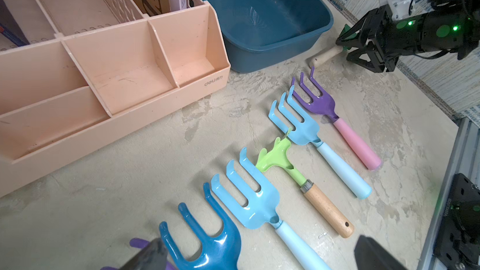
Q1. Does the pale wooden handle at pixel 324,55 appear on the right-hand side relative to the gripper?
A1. yes

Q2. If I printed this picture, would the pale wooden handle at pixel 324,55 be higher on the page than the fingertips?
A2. yes

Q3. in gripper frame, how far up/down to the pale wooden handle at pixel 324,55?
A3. 4.5 centimeters up

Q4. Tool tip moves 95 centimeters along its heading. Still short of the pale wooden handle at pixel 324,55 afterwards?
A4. no

